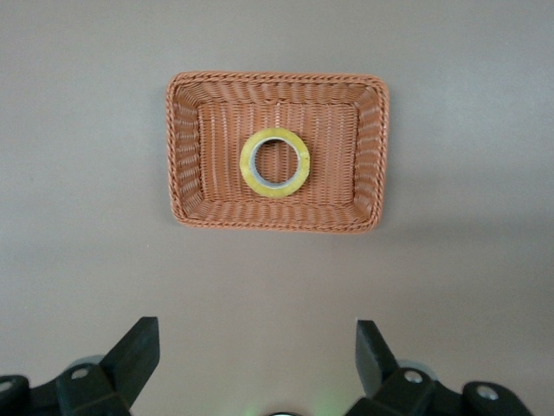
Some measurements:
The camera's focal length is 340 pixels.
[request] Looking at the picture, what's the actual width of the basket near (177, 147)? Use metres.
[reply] 0.243m.
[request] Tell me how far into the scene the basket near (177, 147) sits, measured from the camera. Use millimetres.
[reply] 543mm.
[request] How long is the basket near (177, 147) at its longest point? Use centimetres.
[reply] 34.7cm.
